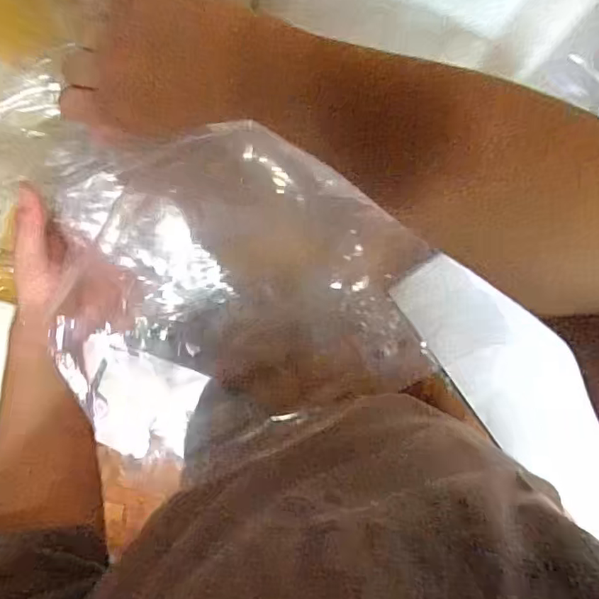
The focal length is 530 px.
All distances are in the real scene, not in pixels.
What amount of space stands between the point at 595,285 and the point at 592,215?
0.028 metres

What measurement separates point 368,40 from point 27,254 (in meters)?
0.307

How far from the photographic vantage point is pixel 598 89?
0.453 metres

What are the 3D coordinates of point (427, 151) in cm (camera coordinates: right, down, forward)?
(6.4, -7.5, 26.9)

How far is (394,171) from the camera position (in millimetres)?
280

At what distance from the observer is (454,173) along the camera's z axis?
261 millimetres

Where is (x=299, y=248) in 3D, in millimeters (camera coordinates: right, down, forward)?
(0, -47, 481)

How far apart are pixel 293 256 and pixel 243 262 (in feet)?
0.151

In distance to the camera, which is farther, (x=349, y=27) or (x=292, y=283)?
(x=292, y=283)

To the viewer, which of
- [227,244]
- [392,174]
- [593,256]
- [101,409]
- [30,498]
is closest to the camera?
[593,256]

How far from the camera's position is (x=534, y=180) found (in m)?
0.234

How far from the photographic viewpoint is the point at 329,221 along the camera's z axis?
1.553 feet

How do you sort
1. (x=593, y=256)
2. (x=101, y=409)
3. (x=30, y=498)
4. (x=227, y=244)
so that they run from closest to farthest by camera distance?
(x=593, y=256) → (x=30, y=498) → (x=101, y=409) → (x=227, y=244)

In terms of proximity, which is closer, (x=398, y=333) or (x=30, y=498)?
(x=30, y=498)

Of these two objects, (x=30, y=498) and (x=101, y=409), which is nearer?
(x=30, y=498)

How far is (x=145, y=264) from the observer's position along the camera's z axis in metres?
0.448

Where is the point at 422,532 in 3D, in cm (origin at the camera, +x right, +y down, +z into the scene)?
(5.7, 10.8, 25.4)

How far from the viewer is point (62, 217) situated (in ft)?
1.318

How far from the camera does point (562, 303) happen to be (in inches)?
8.97

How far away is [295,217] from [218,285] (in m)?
0.093

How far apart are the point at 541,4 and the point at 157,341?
1.345 feet

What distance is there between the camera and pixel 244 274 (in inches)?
18.94

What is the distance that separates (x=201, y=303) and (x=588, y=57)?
379mm
